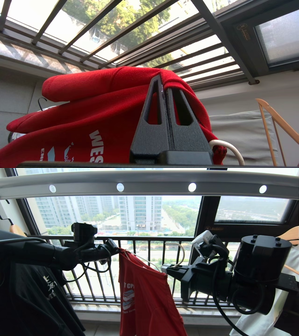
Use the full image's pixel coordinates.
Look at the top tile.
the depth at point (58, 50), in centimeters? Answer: 99.0 centimeters
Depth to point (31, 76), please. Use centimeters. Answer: 110.3 centimeters
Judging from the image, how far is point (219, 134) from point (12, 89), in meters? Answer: 1.365 meters
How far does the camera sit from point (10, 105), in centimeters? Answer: 98.1 centimeters
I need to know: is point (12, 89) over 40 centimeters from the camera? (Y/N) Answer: Y
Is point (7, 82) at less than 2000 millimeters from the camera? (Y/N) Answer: Y
